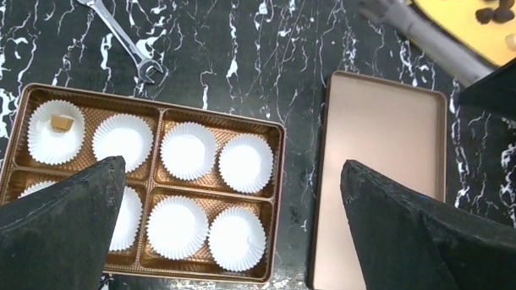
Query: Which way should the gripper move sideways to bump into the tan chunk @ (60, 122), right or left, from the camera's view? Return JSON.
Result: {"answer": "left"}
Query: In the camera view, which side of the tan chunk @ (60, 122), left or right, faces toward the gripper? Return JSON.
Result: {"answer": "right"}
